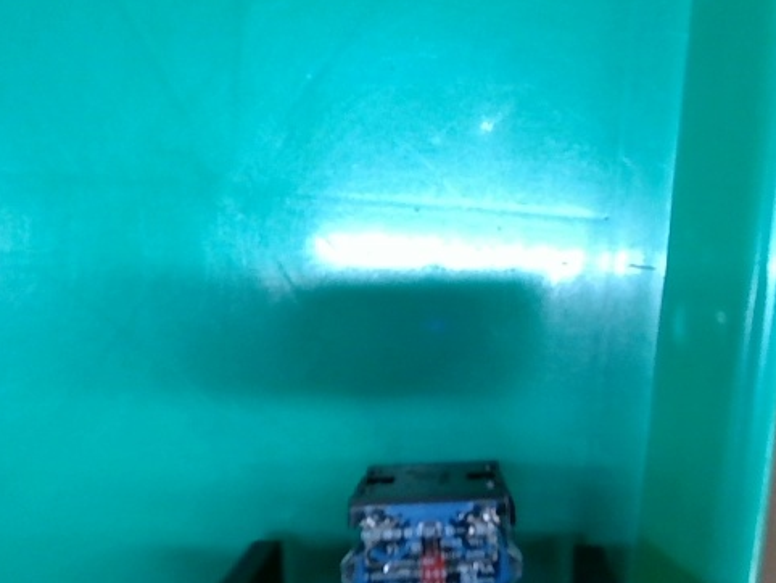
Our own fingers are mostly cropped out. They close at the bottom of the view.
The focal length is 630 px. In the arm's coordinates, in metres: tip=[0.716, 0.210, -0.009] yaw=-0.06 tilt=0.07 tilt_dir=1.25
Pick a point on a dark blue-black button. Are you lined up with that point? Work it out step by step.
Dark blue-black button: pixel (429, 575)
Where the gripper would land: (433, 570)
Gap right in the image ≈ 0.001 m
Gap up in the image ≈ 0.014 m
Image right, in the arm's axes = (cos(yaw), sin(yaw)) = (cos(-0.06), sin(-0.06)) = (0.998, -0.060)
Image up, in the arm's axes = (-sin(yaw), cos(yaw)) = (0.060, 0.998)
Move = gap right × image right + gap up × image up = 0.001 × (0.998, -0.060) + 0.014 × (0.060, 0.998) = (0.002, 0.014) m
Goal = tip + move = (0.716, 0.210) + (0.002, 0.014) = (0.718, 0.224) m
Distance to move = √(0.002² + 0.014²) = 0.014 m
Lined up (within 0.02 m)? 0.014 < 0.02, so yes
